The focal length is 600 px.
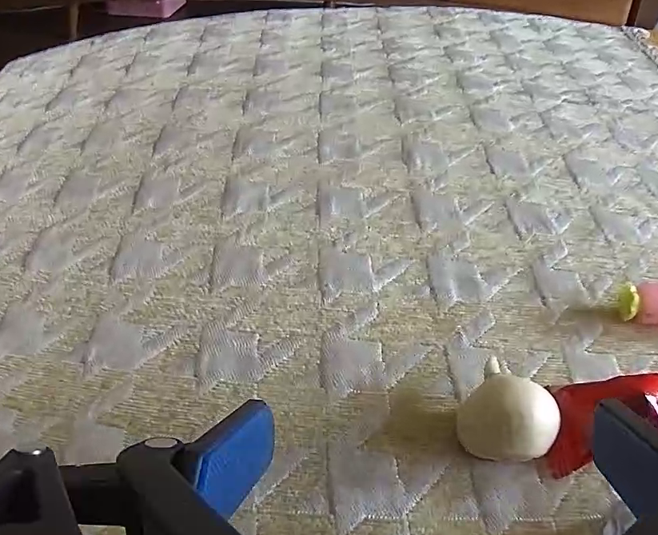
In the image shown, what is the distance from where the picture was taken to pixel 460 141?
0.31m

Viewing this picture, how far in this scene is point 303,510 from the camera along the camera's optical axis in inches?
6.51

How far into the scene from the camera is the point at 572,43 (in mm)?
429

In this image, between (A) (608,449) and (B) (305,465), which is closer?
(A) (608,449)

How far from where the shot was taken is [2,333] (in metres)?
0.21

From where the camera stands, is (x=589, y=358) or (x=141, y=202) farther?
(x=141, y=202)

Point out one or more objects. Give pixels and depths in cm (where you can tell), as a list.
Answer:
- cream garlic-shaped toy [508, 421]: 16.4 cm
- red foil packet [588, 401]

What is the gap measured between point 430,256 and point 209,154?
0.13 meters

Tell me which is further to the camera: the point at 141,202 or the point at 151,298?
the point at 141,202

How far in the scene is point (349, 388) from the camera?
19.7 centimetres

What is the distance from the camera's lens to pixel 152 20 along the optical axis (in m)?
1.67

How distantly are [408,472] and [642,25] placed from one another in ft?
5.36

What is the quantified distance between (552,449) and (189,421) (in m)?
0.12

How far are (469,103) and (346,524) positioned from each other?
0.26 meters

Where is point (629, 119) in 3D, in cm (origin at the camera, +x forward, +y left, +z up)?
(34.0, -18.9, 9.6)

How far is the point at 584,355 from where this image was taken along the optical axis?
0.20 meters

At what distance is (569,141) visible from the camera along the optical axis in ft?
1.03

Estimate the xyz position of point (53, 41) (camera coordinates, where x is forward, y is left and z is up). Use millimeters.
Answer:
(1588, 857, 666)
